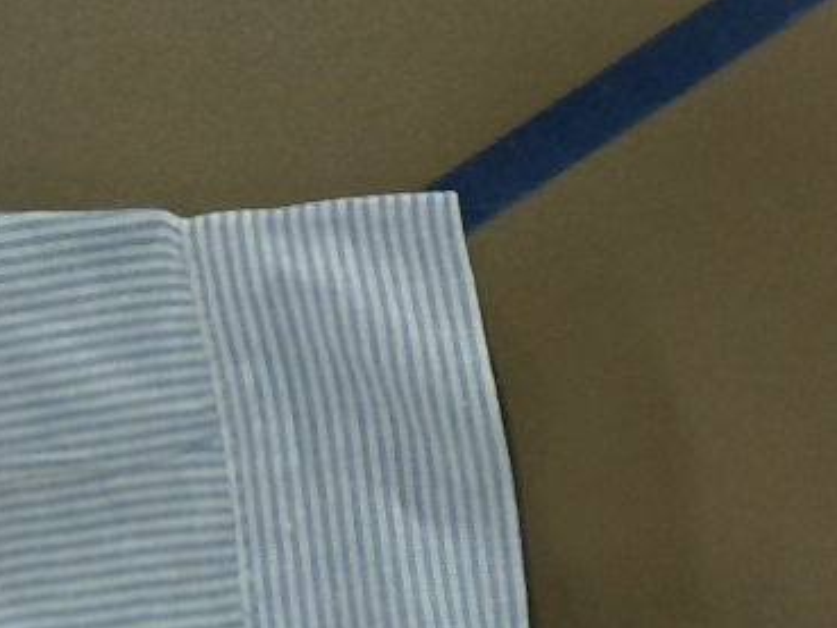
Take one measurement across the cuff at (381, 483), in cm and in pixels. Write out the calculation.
Real size: about 4.3 cm
Edge pixels: (242, 503), (511, 465)
Size in pixels = sqrt((511 - 242)^2 + (503 - 465)^2) = 272 px
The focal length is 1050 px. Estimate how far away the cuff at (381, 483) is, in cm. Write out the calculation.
Distance = focal length * real size / size in pixels = 1050 * 4.3 / 272 = 16.6 cm
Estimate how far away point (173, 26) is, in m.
0.17
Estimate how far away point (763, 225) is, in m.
0.16
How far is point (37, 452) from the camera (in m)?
0.17
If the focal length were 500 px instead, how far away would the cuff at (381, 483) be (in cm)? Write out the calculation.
Distance = focal length * real size / size in pixels = 500 * 4.3 / 272 = 7.9 cm
